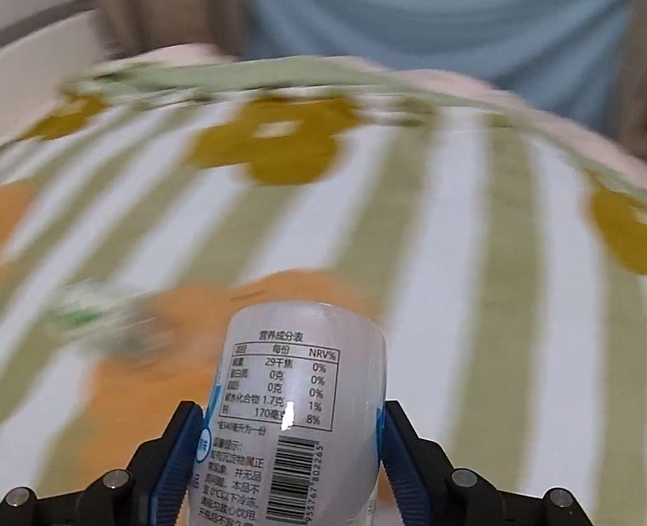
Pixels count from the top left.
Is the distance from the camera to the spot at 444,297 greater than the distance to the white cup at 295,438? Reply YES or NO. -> YES
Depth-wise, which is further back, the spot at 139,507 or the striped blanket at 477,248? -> Farther: the striped blanket at 477,248
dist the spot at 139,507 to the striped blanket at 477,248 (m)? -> Approximately 0.334 m.
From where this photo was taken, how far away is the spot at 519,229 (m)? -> I'd say 0.329 m.
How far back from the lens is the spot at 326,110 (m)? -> Maybe 0.497 m.
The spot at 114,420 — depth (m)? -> Its depth is about 0.214 m.
